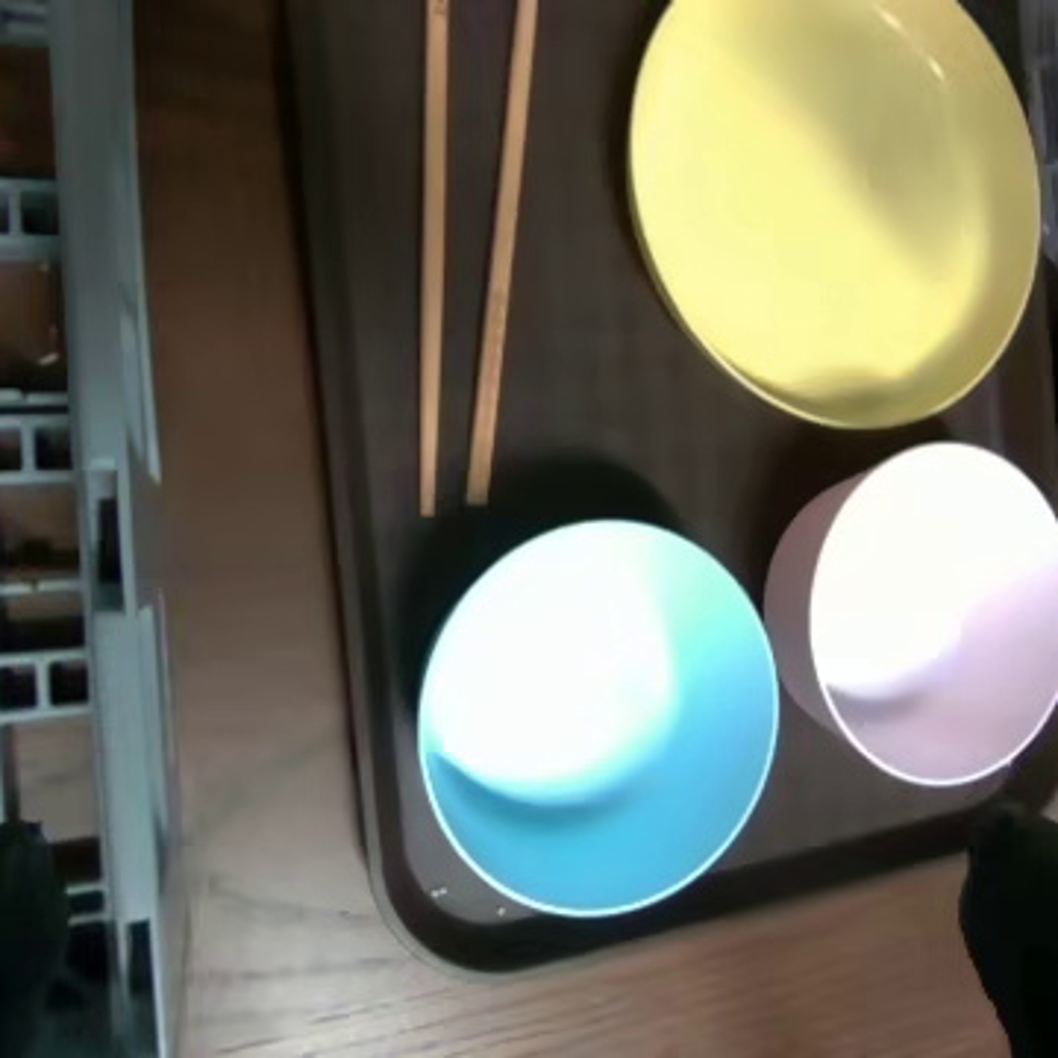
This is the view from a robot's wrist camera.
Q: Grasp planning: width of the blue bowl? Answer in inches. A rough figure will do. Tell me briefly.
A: Measured across, the blue bowl comes to 5 inches.
